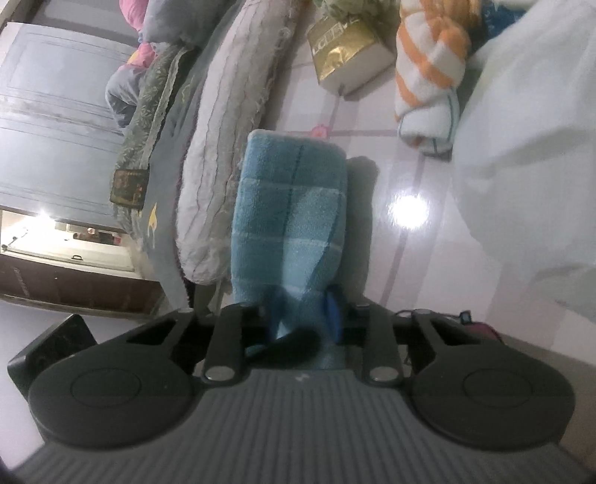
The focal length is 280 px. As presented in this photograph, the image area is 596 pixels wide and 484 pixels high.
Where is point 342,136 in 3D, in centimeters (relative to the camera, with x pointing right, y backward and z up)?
(2.9, -19.5, 6.7)

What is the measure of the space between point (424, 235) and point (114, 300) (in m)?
2.787

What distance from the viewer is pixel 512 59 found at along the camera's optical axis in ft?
0.179

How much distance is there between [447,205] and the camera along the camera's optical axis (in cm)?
13.4

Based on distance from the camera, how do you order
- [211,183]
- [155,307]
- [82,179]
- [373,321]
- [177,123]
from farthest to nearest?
1. [155,307]
2. [82,179]
3. [177,123]
4. [211,183]
5. [373,321]

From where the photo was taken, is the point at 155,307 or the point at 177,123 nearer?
the point at 177,123

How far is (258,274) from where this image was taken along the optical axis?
0.147m

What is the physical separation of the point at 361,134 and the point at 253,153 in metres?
0.084

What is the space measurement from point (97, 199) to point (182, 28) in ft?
7.757

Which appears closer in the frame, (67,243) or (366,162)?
(366,162)

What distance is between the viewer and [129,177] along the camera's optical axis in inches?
19.74

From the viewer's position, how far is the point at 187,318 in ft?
0.270

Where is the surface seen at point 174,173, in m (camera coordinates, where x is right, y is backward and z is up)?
(-0.134, -0.265, 0.057)

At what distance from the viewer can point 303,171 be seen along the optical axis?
143 millimetres

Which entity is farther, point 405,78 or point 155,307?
point 155,307

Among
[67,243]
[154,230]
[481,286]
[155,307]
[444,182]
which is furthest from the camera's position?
[67,243]

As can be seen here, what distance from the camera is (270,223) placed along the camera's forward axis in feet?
0.475

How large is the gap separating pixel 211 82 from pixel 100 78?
9.129 feet

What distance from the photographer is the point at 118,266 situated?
3.310 metres

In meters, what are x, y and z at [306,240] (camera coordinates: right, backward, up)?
(0.002, -0.144, -0.006)

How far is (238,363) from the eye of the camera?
0.200 ft

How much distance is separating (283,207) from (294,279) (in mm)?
37

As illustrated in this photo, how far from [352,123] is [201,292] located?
0.213 metres
